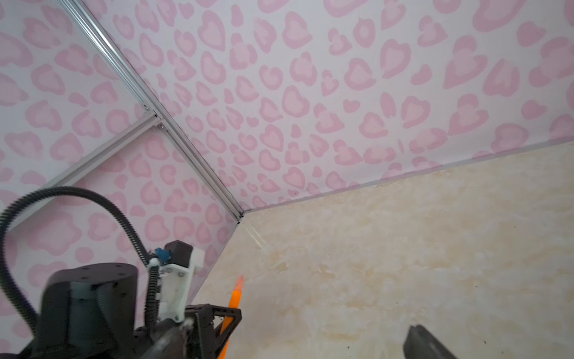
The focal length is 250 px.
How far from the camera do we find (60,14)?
2.159 feet

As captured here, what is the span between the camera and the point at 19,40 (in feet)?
1.924

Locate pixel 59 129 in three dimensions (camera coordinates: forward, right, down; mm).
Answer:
(606, -522, -106)

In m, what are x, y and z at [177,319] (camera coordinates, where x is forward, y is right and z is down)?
(0.297, -0.130, 0.157)

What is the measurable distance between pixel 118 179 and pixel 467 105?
824 mm

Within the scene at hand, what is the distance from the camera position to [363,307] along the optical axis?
1.309ft

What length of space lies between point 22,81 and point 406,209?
2.798ft

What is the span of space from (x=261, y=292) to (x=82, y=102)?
2.023 feet

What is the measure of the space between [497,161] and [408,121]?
179 millimetres

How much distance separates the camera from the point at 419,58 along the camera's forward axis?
1.570 ft

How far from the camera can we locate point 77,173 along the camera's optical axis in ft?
1.912

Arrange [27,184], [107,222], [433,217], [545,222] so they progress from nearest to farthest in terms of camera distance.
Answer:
[545,222], [433,217], [27,184], [107,222]

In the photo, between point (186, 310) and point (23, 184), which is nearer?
point (186, 310)

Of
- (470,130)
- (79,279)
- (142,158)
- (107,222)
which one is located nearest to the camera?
(79,279)

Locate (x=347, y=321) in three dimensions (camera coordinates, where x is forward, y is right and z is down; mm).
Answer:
(395, 98, 217)

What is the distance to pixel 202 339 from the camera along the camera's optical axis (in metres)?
0.285

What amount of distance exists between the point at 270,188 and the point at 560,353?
0.684 m

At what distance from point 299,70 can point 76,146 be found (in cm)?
55.2

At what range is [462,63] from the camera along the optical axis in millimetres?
458

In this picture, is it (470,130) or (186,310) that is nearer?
(186,310)

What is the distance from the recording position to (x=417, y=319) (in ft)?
1.121

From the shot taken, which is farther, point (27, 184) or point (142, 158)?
point (142, 158)

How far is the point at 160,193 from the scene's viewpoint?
29.73 inches
